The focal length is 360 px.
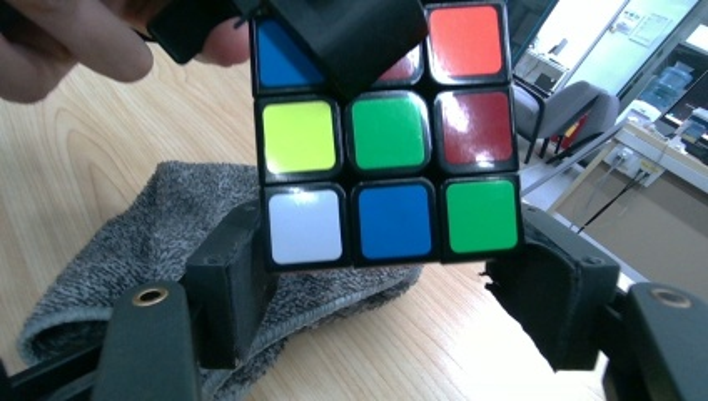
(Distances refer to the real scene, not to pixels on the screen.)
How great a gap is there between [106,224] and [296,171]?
5.90 inches

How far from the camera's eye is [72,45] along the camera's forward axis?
0.116m

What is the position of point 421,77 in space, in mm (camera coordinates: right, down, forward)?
(17, -30, 89)

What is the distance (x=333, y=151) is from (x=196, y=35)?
0.087 metres

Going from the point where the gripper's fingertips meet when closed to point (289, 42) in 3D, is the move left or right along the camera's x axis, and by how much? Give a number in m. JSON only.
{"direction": "left", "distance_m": 0.023}

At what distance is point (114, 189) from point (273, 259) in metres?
0.194

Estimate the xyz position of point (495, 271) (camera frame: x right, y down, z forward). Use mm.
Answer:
(36, 18, 92)

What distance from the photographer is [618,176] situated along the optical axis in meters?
1.350

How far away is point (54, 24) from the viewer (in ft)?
0.360

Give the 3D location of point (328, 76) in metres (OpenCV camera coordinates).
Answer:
(-0.006, -0.028, 0.082)

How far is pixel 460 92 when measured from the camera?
89 mm

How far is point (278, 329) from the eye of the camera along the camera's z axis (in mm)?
135

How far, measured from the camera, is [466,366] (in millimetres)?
232

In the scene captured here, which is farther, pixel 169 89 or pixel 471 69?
pixel 169 89

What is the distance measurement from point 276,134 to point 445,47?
46 mm

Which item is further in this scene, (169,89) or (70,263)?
(169,89)

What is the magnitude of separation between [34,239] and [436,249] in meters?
0.203

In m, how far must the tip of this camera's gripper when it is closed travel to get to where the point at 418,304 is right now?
0.165

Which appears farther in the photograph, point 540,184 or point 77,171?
point 540,184

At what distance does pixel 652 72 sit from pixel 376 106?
465.7 cm

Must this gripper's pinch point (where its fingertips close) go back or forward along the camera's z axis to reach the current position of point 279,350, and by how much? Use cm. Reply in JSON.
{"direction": "forward", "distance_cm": 7.0}

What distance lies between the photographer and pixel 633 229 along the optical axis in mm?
1347

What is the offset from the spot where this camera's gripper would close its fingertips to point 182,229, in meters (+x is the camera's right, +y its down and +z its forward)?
(-0.084, 0.007, 0.048)

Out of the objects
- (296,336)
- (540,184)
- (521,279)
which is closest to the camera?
(521,279)

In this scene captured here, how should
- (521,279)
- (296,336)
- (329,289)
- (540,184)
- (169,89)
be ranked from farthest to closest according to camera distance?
(540,184) > (169,89) > (296,336) > (329,289) > (521,279)

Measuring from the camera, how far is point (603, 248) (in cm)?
142.3

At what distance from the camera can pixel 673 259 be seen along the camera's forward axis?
128.8 cm
